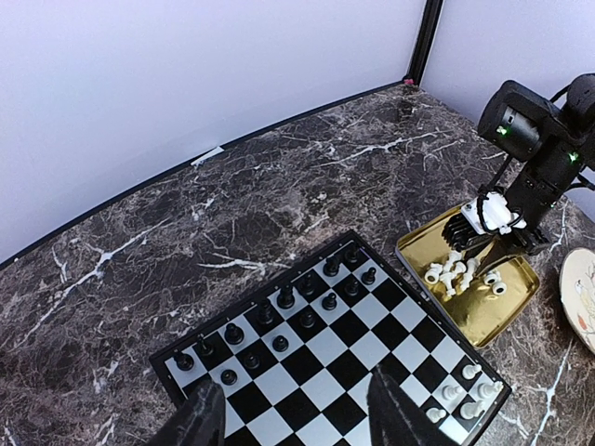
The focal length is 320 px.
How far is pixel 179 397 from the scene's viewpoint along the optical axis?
262mm

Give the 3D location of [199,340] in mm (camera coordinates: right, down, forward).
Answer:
(-85, 110, 279)

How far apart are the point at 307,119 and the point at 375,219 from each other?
24.9 centimetres

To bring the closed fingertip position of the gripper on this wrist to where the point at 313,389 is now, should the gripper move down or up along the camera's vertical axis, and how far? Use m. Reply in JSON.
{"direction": "down", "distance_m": 0.103}

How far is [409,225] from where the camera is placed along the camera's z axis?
1.393ft

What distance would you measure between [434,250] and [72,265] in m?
0.488

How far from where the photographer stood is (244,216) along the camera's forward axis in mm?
422

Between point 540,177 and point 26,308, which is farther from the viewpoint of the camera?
point 26,308

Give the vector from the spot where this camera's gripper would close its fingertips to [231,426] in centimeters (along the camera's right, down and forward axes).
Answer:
(-5.6, 13.1, 15.7)

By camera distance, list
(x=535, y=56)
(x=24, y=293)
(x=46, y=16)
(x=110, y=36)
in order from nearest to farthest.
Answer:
(x=46, y=16) < (x=110, y=36) < (x=24, y=293) < (x=535, y=56)

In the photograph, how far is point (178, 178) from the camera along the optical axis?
0.460 metres

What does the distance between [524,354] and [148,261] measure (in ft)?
1.617

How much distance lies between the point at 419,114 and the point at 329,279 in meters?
0.453

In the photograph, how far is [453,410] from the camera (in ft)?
0.841

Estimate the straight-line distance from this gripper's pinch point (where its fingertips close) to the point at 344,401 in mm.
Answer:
215

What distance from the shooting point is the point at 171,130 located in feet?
1.487

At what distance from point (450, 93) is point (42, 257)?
927 mm

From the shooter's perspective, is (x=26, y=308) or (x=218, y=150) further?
(x=218, y=150)

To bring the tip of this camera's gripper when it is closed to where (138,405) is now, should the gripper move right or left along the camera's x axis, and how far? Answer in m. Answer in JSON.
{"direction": "left", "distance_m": 0.157}

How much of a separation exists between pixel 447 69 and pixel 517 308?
61.2 cm

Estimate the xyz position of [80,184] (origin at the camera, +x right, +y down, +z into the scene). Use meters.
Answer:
(-0.308, -0.058, 0.399)

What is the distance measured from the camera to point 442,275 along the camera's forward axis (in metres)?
0.358

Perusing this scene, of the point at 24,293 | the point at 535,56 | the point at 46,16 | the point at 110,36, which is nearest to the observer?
the point at 46,16

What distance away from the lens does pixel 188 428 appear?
2.48 inches

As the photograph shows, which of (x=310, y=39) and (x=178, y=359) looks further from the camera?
(x=310, y=39)

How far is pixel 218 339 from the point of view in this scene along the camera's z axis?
301 millimetres

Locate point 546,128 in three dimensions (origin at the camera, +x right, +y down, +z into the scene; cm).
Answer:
(24.5, -9.1, 22.6)
